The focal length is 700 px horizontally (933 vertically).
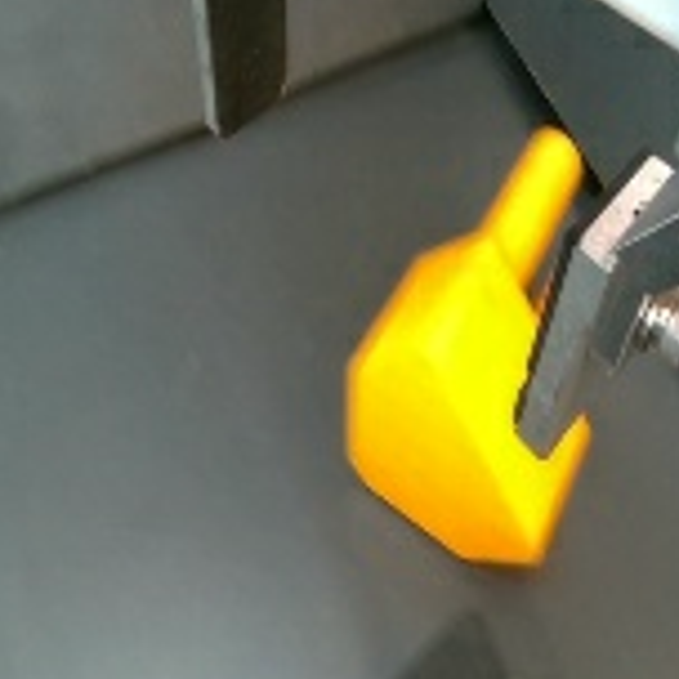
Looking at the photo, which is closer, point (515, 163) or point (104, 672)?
point (104, 672)

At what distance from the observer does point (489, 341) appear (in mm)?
195

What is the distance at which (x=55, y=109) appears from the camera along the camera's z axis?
0.301 metres

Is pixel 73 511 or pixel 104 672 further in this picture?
pixel 73 511

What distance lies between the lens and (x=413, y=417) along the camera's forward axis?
20.0 cm

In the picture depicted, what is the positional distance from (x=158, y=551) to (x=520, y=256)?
0.458ft

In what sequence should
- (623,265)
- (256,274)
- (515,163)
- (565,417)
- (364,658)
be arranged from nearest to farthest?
(623,265)
(565,417)
(364,658)
(256,274)
(515,163)

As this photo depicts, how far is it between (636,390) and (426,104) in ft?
0.450

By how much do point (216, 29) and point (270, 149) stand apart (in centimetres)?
16.5

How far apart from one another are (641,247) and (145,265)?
22.6 centimetres

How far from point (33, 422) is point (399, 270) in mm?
148

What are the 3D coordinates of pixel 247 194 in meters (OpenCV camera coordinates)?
(-0.040, -0.047, 0.307)

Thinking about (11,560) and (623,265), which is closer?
(623,265)

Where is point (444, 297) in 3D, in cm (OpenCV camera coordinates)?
(2.9, -0.9, 19.4)

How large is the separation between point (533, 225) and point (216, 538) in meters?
0.131

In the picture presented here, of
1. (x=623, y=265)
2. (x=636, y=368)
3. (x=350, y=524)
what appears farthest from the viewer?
(x=636, y=368)

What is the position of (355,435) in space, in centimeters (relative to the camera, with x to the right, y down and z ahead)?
(0.5, 2.3, 22.5)

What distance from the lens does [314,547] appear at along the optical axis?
23.3 centimetres

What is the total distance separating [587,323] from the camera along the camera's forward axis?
0.113 m

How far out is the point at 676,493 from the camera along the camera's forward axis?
23.6 centimetres

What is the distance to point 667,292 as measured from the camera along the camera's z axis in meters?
0.111

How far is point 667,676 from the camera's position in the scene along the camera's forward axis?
21.0 centimetres

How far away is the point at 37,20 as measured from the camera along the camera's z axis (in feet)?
0.966
